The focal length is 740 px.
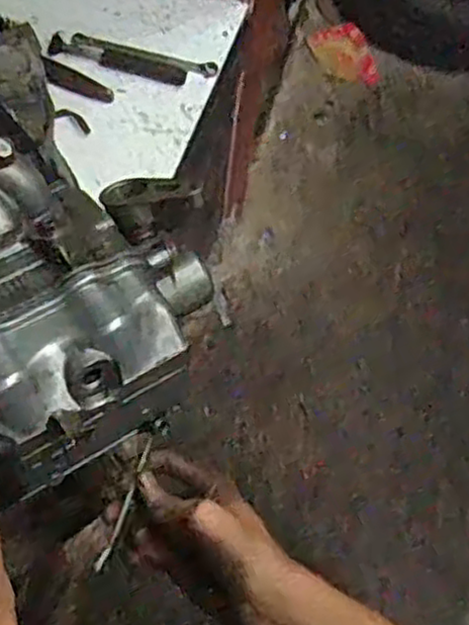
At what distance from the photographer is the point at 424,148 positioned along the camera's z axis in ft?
5.381

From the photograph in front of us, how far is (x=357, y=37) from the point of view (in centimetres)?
179.2

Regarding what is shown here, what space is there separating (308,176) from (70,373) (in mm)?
1347

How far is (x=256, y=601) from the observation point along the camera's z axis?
46.5 centimetres

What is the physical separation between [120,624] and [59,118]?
0.566 m

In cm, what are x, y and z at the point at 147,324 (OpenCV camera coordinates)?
(-5.5, 0.7, 46.1)

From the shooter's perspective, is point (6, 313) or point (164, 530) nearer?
point (6, 313)

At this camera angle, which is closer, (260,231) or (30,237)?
(30,237)

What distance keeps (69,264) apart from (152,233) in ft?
0.256

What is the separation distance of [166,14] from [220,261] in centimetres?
68.6

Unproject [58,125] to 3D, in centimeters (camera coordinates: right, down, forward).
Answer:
(-20.3, -21.5, 82.4)

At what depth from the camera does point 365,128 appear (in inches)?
65.99

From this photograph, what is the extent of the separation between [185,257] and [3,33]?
449 millimetres

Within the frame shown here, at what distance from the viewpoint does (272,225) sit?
156.4cm

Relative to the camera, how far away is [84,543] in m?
0.487

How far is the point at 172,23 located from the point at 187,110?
0.142 m

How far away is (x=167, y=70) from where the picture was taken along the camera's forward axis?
0.876 metres

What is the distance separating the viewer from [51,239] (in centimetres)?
46.8

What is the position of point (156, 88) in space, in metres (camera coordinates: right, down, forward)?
(-0.094, -0.268, 0.865)

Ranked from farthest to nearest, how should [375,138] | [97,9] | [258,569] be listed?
1. [375,138]
2. [97,9]
3. [258,569]

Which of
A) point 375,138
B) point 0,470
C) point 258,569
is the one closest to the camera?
point 0,470

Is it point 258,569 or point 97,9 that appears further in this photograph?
point 97,9

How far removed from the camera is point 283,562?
1.547 ft
